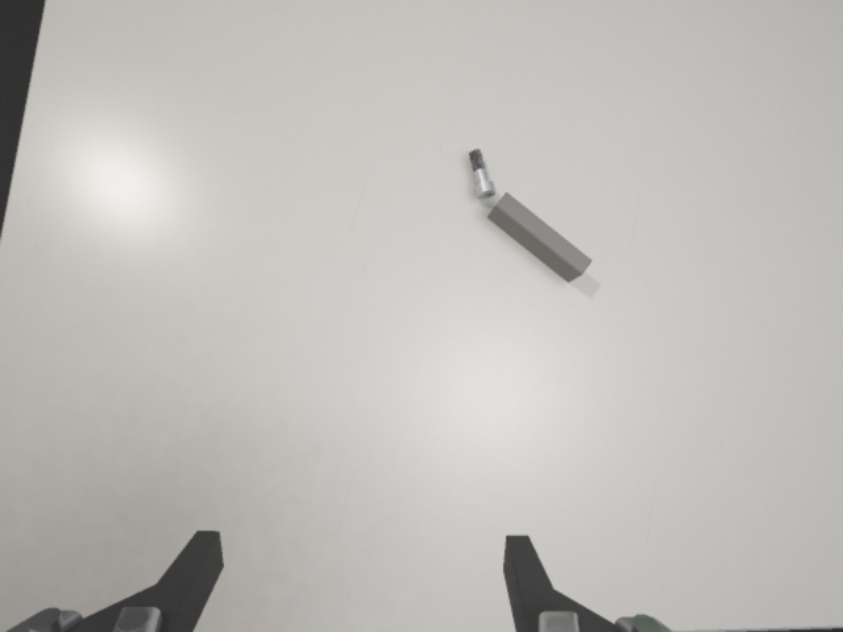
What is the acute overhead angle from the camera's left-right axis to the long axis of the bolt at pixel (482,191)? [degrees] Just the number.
76
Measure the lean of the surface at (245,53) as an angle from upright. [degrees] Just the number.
90
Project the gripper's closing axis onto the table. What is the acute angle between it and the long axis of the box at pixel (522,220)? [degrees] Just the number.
37
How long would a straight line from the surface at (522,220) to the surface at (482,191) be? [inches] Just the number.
1.2
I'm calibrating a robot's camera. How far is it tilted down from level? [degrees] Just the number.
77
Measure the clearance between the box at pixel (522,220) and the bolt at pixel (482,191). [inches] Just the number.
0.2
